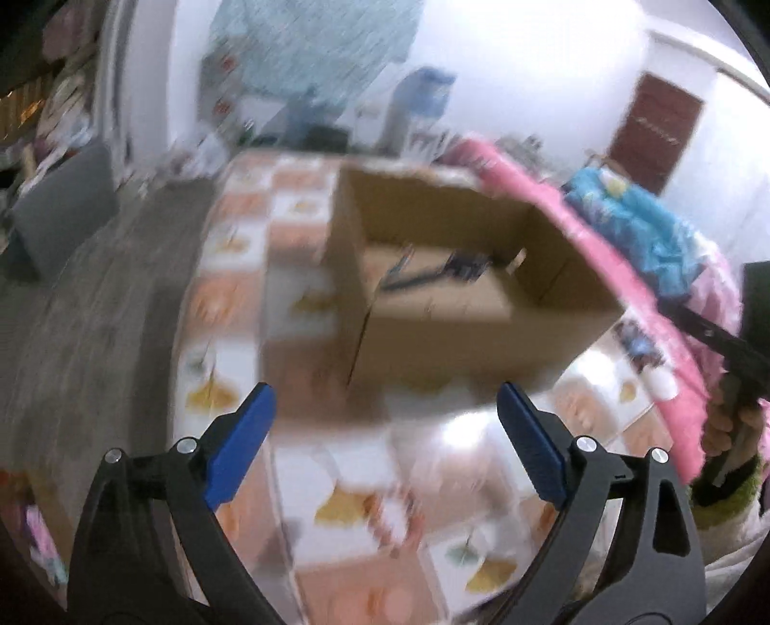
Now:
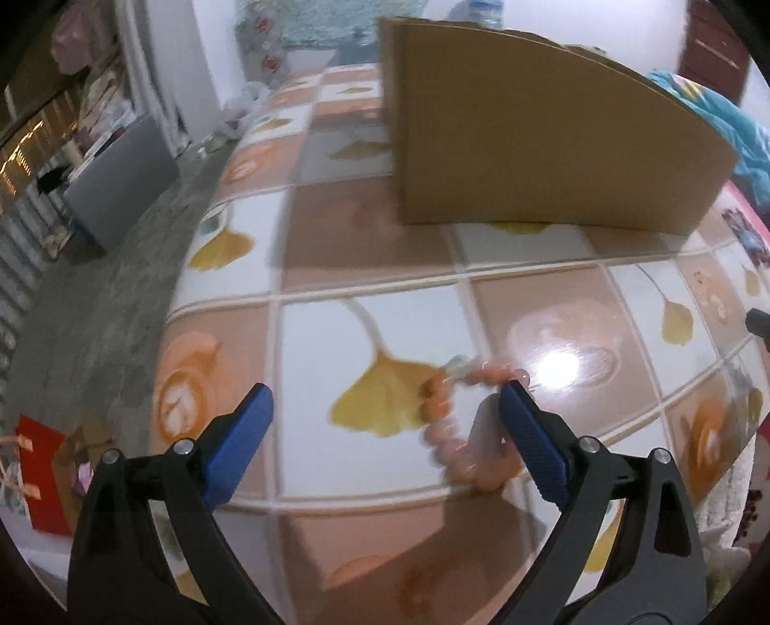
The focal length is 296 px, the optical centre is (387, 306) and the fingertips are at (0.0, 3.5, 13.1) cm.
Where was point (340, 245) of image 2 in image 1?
[305, 406]
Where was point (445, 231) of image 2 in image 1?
[377, 396]
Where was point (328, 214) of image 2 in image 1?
[293, 376]
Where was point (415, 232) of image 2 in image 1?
[355, 397]
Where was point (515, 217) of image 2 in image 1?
[426, 382]
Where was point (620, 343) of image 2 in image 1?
[485, 472]
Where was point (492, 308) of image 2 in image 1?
[405, 454]
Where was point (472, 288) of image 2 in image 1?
[393, 440]
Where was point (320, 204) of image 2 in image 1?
[286, 365]
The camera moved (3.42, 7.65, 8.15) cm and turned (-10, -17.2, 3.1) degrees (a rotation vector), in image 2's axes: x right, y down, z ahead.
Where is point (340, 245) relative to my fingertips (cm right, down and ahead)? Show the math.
In image 1: (305, 406)
Lens distortion: too large to triangulate
Estimated depth ≈ 16.2 cm
Right of the camera = (x − centre x) × depth ÷ focal length = (340 − 387) × 16.2 ÷ 296 = -2.6 cm
Down from the camera = (y − centre y) × depth ÷ focal length = (245 − 306) × 16.2 ÷ 296 = -3.3 cm
Offset = (right, down, depth) − fingertips = (-2.6, -3.3, 16.2) − (0.0, 3.5, 13.1) = (-2.6, -6.8, 3.1) cm
Would closing now pinch that exact spot? no
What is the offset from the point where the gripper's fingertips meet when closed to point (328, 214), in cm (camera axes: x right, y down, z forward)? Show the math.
In image 1: (293, 376)
Lens distortion: too large to triangulate
Estimated depth ≈ 17.6 cm
Right of the camera ≈ -3.7 cm
Down from the camera ≈ -5.8 cm
Offset = (right, down, depth) − fingertips = (-3.7, -5.8, 17.6) − (0.0, 3.5, 13.1) = (-3.7, -9.3, 4.5) cm
Would closing now pinch that exact spot? no
